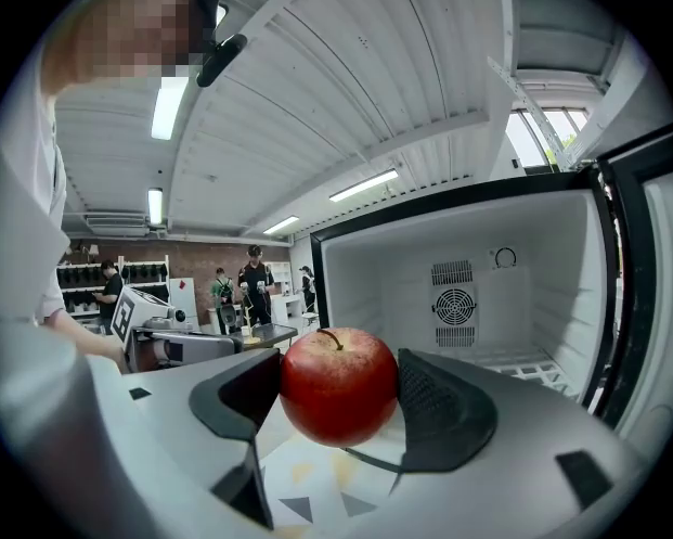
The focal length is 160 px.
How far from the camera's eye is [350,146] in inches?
67.94

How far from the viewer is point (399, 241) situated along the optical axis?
0.884 feet

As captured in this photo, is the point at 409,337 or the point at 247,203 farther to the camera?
the point at 247,203

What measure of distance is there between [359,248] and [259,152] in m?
2.343

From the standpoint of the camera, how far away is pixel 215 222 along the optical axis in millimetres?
3277

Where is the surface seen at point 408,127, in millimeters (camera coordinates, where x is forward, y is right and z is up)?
(1566, 898, 1781)

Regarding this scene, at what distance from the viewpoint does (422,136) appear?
5.035ft

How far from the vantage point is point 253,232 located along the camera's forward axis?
166.12 inches

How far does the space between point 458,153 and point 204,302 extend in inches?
236.46

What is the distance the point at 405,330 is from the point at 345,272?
23.3 cm

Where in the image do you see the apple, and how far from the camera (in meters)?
(338, 383), 0.069 meters

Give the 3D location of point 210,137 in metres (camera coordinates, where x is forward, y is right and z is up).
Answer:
(1.274, -1.437, 1.508)

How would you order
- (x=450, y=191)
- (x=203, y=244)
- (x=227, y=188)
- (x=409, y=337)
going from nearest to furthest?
(x=450, y=191) → (x=409, y=337) → (x=227, y=188) → (x=203, y=244)

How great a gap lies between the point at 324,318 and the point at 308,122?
6.856ft

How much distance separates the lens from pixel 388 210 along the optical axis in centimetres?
19.2

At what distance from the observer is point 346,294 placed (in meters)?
0.280

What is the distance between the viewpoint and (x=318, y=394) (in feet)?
0.222

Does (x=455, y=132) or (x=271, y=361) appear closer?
(x=271, y=361)
